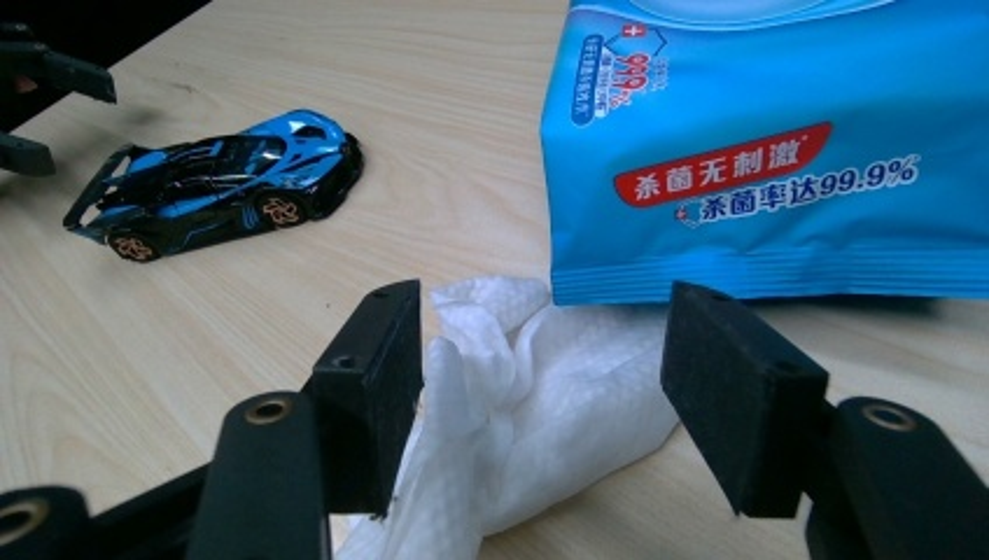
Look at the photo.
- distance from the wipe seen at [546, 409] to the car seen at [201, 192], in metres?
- approximately 0.209 metres
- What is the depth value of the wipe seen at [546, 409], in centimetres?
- approximately 14.1 centimetres
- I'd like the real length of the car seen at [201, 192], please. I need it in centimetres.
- approximately 15.9 centimetres
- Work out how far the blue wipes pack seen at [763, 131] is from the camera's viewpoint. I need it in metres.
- approximately 0.121 metres
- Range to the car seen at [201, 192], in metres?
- approximately 0.251 metres
